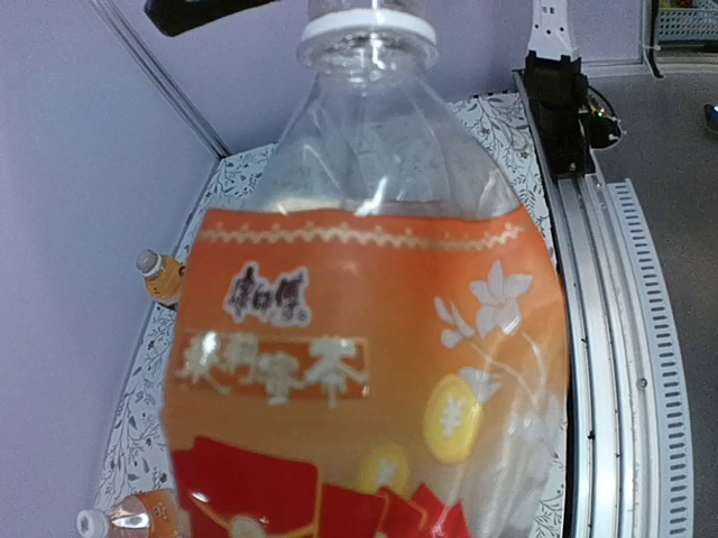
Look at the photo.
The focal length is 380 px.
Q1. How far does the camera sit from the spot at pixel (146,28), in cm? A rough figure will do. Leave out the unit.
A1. 65

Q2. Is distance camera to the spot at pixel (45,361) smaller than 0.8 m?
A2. yes

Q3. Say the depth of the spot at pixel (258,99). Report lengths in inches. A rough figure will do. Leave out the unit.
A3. 32

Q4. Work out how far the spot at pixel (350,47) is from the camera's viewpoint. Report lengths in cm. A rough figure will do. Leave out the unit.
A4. 6

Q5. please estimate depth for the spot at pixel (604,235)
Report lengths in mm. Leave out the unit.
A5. 412

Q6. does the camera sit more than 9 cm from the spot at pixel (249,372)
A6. no

